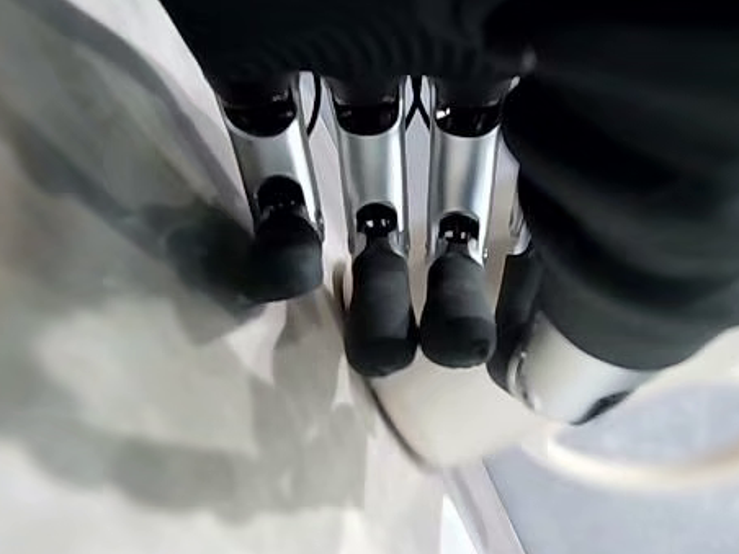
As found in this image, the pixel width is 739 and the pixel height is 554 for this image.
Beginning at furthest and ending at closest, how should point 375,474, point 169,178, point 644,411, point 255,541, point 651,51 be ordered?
point 644,411 → point 375,474 → point 169,178 → point 255,541 → point 651,51

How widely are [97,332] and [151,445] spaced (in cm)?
1.6

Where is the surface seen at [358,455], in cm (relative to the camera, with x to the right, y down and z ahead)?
(-0.3, 4.6, 12.9)

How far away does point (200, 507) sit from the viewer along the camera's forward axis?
7.1cm

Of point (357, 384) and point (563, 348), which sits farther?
point (357, 384)

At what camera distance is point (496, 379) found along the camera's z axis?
5.16 inches

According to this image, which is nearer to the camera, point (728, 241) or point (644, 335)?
point (728, 241)

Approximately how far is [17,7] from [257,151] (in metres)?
0.04

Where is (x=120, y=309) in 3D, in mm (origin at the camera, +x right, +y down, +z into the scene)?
(-34, 5, 74)

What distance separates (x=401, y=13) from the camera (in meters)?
0.07

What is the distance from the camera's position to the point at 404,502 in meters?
0.15

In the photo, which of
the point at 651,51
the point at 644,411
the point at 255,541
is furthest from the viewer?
the point at 644,411

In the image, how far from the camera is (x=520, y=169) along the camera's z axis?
0.08 metres

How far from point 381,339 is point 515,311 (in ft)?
0.11

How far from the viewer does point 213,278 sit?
101 mm

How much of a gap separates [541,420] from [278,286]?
10.2 centimetres

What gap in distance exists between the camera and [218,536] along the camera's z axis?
7.1cm

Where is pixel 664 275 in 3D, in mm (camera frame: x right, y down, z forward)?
(41, 0, 66)

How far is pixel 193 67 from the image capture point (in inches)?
5.42

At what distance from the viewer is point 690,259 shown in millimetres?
61

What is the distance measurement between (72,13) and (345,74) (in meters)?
0.05

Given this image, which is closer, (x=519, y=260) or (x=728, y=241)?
(x=728, y=241)

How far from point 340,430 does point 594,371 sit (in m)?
0.06
